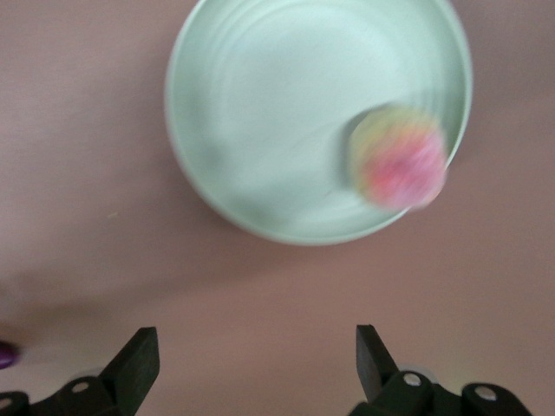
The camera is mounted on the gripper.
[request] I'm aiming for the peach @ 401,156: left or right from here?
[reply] right
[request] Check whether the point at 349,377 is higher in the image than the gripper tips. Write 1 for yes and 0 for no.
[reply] 0
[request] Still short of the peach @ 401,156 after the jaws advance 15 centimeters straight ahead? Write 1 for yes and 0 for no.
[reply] 0
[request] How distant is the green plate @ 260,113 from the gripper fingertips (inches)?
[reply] 7.2 inches
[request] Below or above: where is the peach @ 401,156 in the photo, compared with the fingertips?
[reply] above
